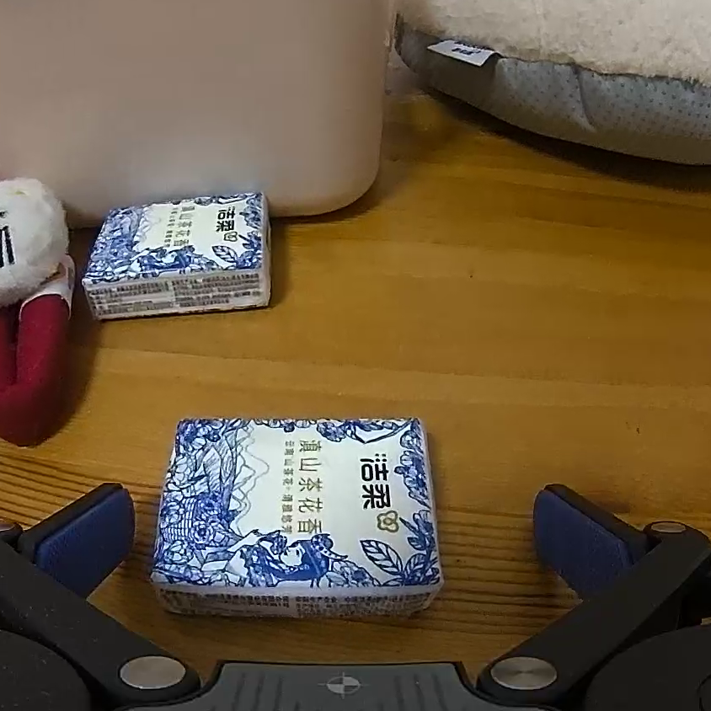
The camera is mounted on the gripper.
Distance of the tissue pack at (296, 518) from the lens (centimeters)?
~13.5 centimeters
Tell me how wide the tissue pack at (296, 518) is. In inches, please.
~2.5 inches
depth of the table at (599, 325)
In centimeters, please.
~20.9 centimeters
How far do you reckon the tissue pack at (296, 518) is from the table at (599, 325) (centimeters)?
~13.3 centimeters
